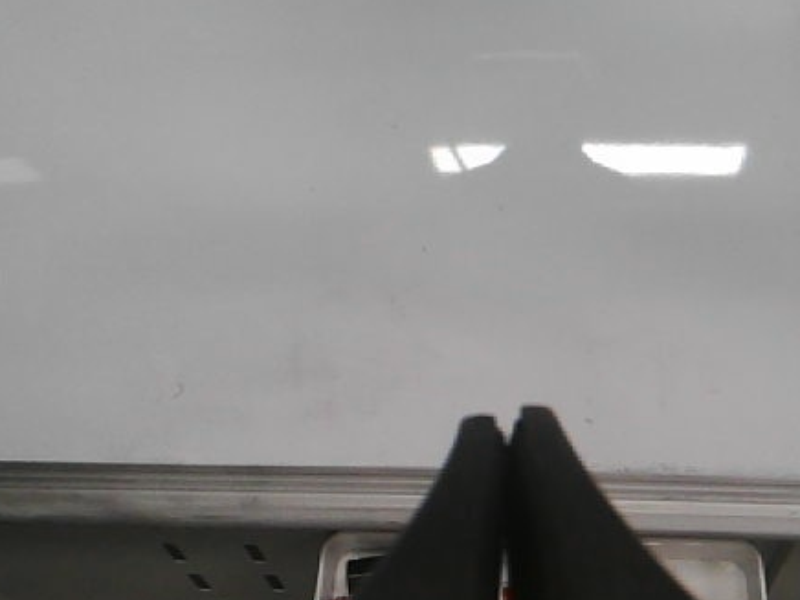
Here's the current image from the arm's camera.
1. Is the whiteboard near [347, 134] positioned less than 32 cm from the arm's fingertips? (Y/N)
Y
